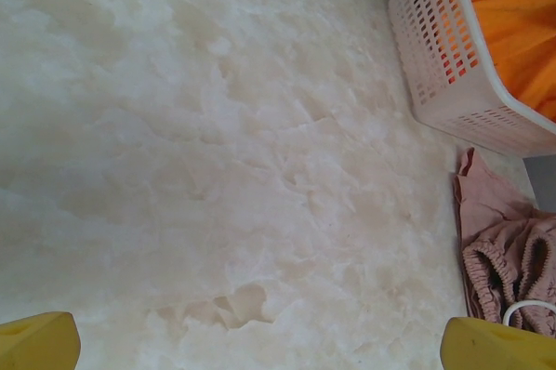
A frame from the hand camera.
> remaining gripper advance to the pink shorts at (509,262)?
26.6 cm.
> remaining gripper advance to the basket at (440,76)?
35.7 cm.
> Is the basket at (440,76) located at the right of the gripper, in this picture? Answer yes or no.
Yes.
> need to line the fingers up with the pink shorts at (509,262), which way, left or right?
Right.
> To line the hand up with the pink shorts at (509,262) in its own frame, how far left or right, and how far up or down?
28.0 cm right, then 16.8 cm down.
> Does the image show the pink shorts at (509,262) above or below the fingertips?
Above.
